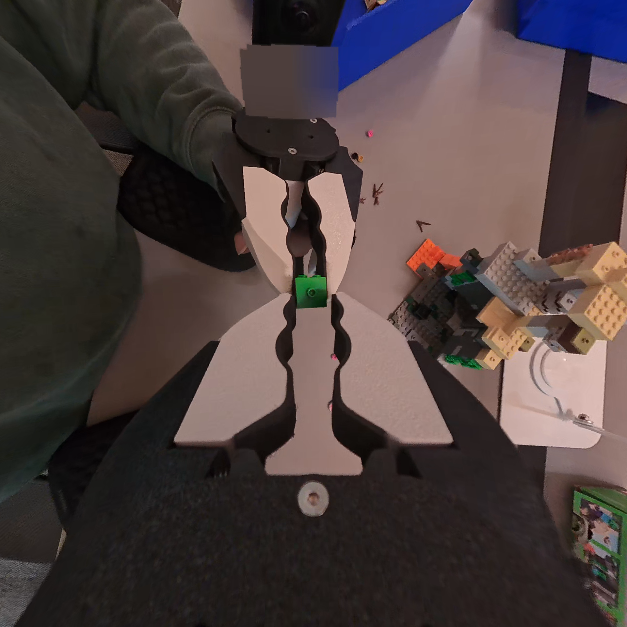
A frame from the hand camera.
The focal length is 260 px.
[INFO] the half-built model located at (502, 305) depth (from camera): 11.3 inches.
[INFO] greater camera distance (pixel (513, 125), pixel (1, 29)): Pixel (513, 125).
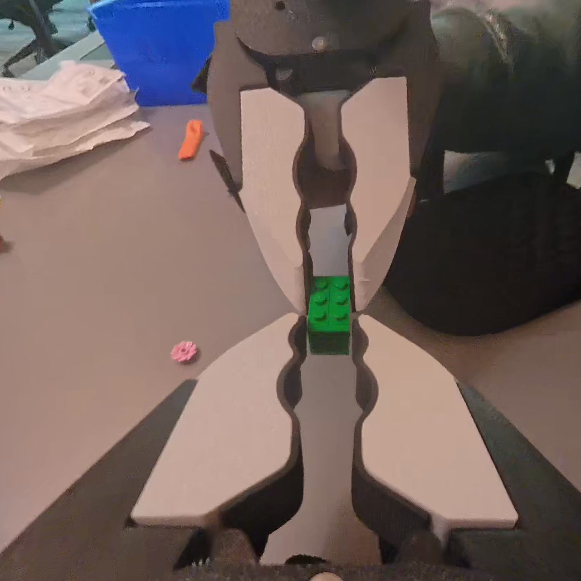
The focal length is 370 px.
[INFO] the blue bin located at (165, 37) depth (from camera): 19.6 inches.
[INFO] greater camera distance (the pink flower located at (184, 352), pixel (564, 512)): The pink flower located at (184, 352).
